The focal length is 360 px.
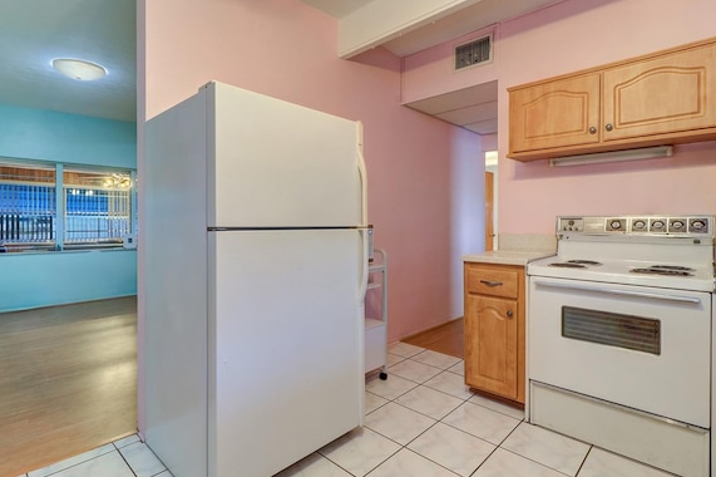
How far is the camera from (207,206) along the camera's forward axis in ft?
4.48

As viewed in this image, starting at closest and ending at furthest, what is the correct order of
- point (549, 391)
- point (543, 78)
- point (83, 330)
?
point (549, 391), point (543, 78), point (83, 330)

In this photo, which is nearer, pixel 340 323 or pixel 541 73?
pixel 340 323

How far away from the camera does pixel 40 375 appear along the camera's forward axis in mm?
2672

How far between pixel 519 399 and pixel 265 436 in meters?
1.51

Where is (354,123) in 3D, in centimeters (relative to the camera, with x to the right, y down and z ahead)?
(-2, -61, 189)

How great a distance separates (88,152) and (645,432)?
6.68 m

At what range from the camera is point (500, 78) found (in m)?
2.86

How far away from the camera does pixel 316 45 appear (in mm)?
2766

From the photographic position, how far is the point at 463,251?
4.51 m

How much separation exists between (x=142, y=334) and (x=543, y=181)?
2.81 m

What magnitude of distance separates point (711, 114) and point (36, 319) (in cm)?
632

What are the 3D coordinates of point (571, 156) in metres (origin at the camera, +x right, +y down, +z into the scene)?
(1.45, -0.56, 2.53)

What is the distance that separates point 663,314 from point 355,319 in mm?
1423

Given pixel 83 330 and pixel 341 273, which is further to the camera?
pixel 83 330

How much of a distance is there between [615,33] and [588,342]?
1962mm

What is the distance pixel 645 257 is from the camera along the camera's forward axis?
218 cm

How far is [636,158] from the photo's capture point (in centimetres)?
232

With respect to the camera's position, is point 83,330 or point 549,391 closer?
point 549,391

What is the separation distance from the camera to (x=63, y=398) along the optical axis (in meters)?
2.34

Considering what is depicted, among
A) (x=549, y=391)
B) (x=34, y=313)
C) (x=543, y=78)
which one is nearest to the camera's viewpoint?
(x=549, y=391)

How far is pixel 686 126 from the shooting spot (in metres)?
1.95

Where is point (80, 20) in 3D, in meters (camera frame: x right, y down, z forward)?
(-2.19, -1.72, 2.71)
